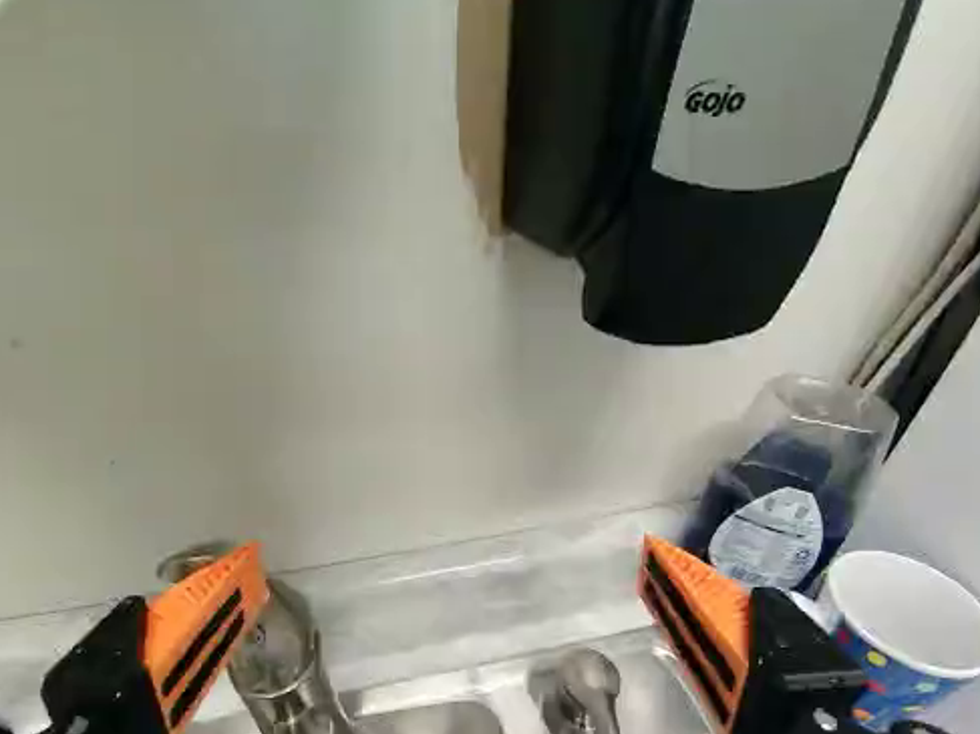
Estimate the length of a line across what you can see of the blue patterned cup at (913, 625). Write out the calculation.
Actual size: about 8.8 cm
Edge pixels: (892, 554), (936, 702)
Size in the image = sqrt((936 - 892)^2 + (702 - 554)^2) = 154 px
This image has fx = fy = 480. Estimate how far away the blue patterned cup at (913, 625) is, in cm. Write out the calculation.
Depth = focal length * actual size / size in the image = 480 * 8.8 / 154 = 27.4 cm
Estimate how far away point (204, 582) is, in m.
0.15
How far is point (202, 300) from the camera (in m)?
0.24
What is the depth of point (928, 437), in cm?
30.6
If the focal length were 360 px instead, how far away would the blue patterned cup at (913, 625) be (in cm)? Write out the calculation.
Depth = focal length * actual size / size in the image = 360 * 8.8 / 154 = 20.6 cm
